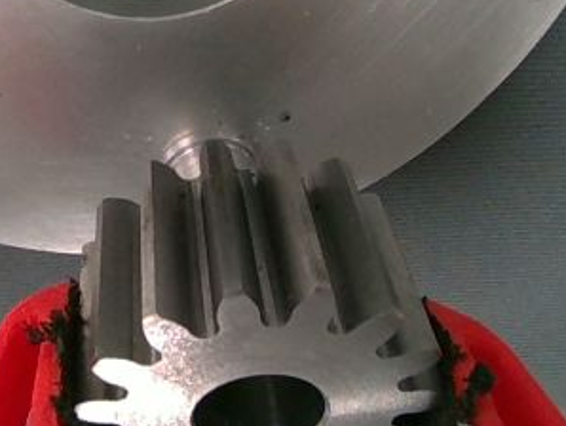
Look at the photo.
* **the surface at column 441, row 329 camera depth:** 3.4in.
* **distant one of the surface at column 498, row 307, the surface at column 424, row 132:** The surface at column 498, row 307.
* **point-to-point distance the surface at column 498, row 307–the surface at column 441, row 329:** 3.3in.
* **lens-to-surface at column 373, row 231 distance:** 3.5in.
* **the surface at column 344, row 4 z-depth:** 4.1in.
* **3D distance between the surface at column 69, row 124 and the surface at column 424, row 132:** 2.2in.
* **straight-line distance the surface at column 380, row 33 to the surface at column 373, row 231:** 1.3in.
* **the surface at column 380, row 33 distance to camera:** 4.2in.
